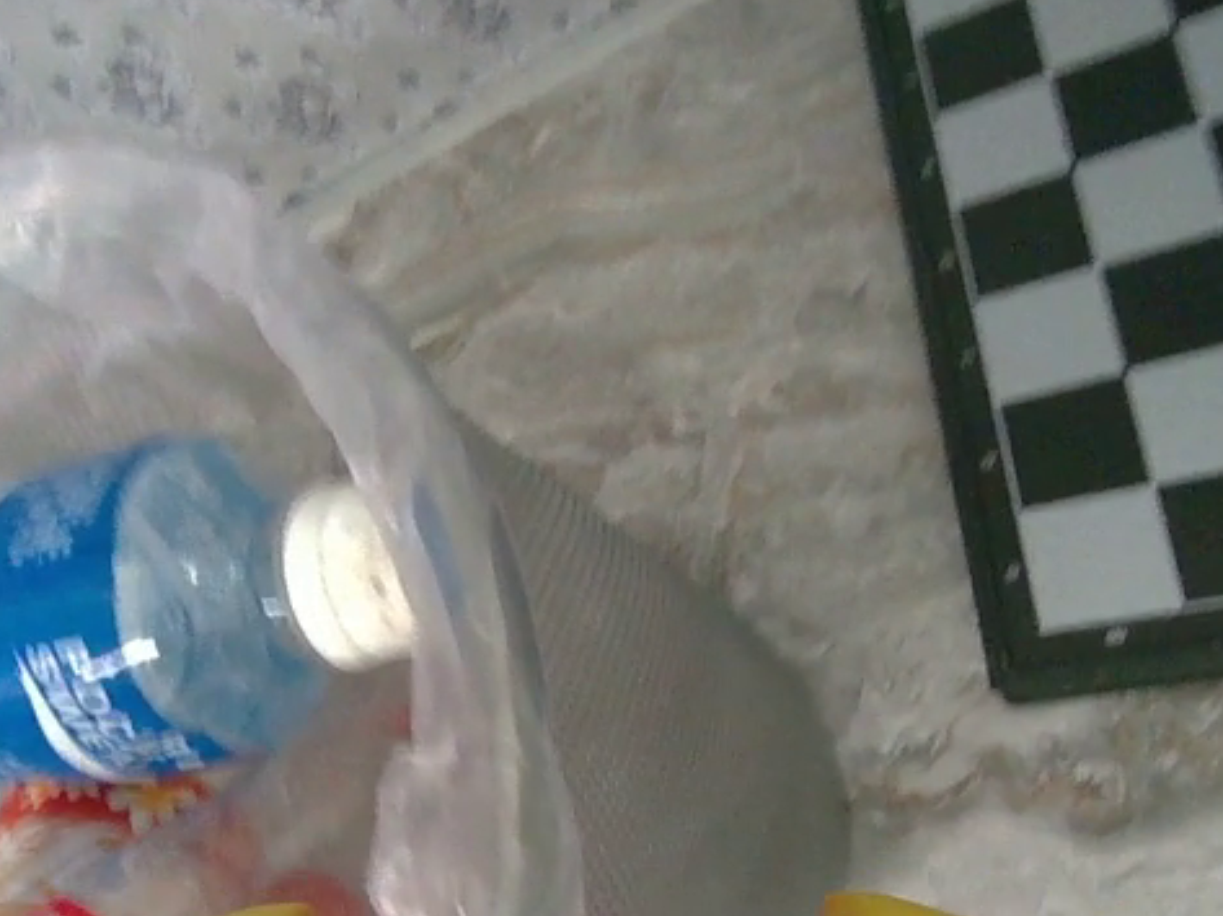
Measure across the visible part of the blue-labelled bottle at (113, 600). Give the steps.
Physical size ≈ 5.7 cm
Endpoints: (82, 463), (154, 778)
Apparent size = √((154 − 82)² + (778 − 463)²) = 323 px
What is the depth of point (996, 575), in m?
0.337
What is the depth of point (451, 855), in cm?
12.7
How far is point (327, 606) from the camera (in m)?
0.163
